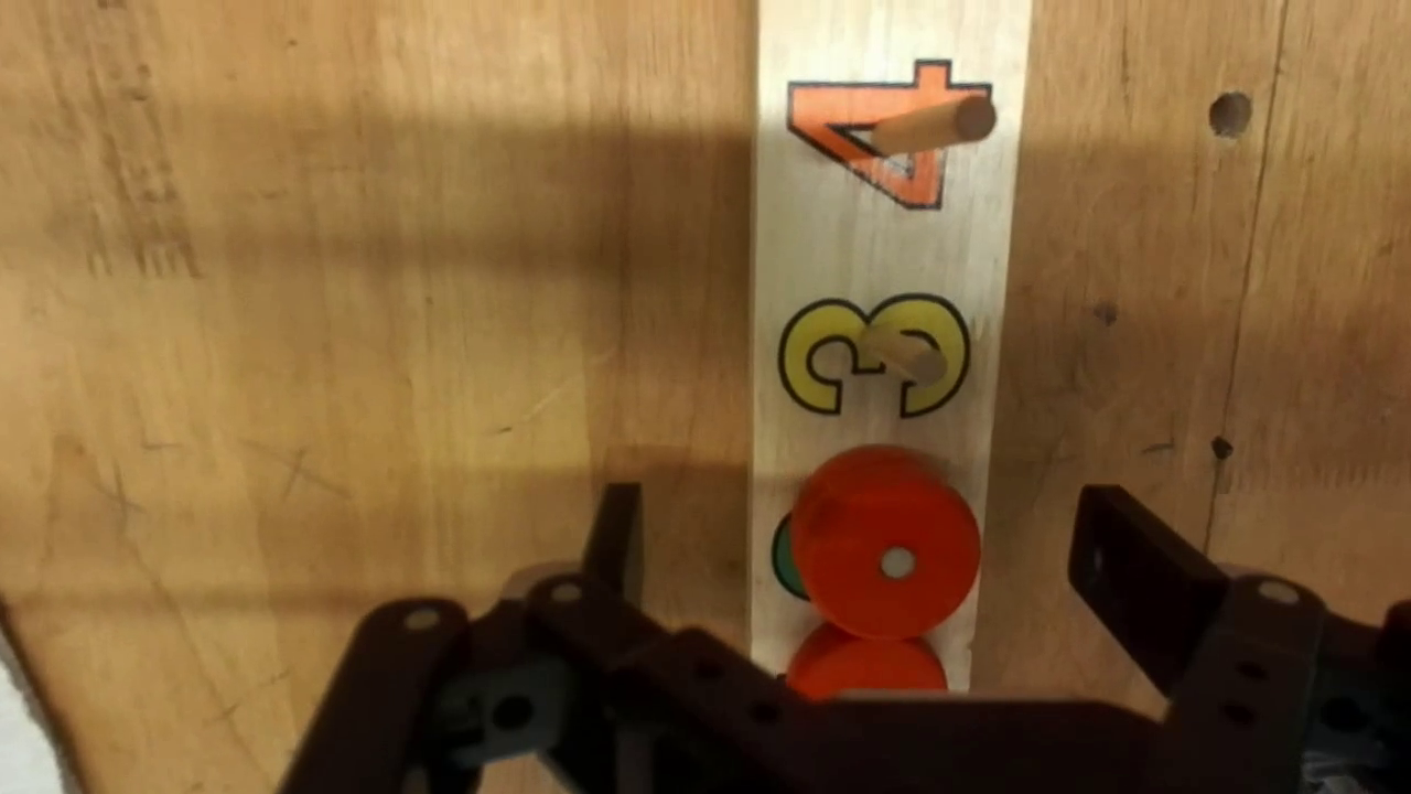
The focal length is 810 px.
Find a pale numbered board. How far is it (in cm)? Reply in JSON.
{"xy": [879, 229], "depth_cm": 16.7}
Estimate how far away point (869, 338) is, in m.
0.170
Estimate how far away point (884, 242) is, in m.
0.167
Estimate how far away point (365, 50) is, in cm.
16.1
